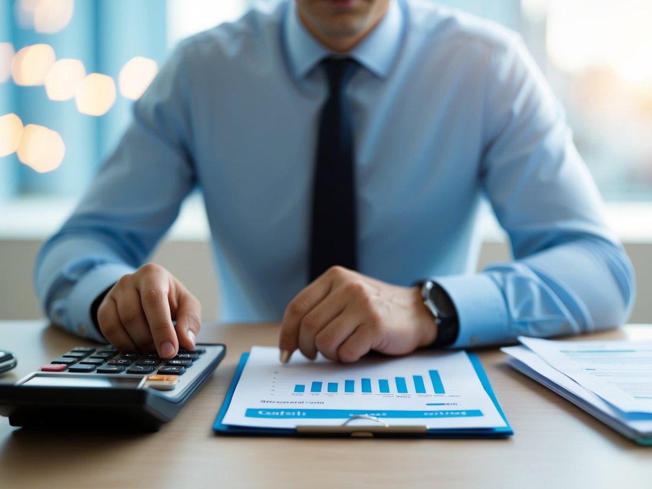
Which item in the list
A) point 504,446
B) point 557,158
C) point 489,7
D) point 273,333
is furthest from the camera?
point 489,7

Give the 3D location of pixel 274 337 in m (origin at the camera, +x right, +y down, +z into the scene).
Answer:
(-0.07, 0.13, 0.92)

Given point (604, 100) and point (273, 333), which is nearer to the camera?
point (273, 333)

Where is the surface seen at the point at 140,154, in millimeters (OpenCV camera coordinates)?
(-356, -173, 1271)

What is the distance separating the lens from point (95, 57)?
2409mm

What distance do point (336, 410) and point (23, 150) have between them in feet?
7.46

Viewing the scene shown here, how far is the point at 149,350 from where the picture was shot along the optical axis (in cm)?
74

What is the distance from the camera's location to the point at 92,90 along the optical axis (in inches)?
94.4

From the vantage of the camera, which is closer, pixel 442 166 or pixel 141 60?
pixel 442 166

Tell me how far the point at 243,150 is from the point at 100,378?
76 centimetres

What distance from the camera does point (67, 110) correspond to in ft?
7.92

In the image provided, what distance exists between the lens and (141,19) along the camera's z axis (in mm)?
2350

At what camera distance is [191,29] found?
242 centimetres

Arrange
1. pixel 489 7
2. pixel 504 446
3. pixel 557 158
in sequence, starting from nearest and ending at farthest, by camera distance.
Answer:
1. pixel 504 446
2. pixel 557 158
3. pixel 489 7

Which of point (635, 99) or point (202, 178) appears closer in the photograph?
point (202, 178)

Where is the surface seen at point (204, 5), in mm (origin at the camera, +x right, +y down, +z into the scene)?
(-440, -868, 2411)

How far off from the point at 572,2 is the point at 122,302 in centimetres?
218

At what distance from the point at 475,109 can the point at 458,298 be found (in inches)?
19.5

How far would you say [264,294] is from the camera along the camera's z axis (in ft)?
4.44

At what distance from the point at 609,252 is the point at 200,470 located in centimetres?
78

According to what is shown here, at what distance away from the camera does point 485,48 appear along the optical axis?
1.28 metres

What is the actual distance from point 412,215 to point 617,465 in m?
0.80

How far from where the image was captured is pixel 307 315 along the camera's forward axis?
2.53 feet
